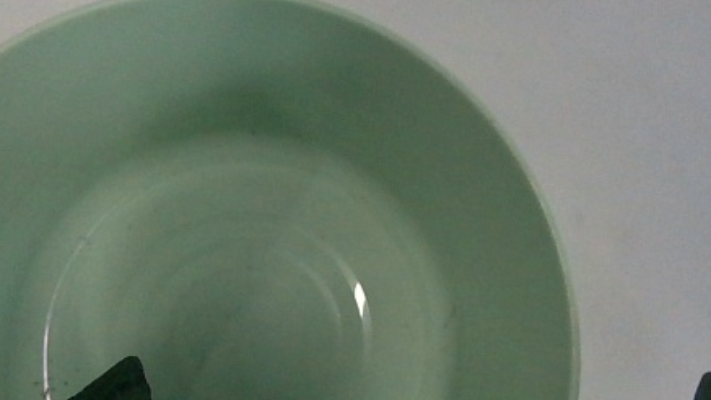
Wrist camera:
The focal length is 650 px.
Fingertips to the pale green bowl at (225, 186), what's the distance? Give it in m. 0.076 meters away.
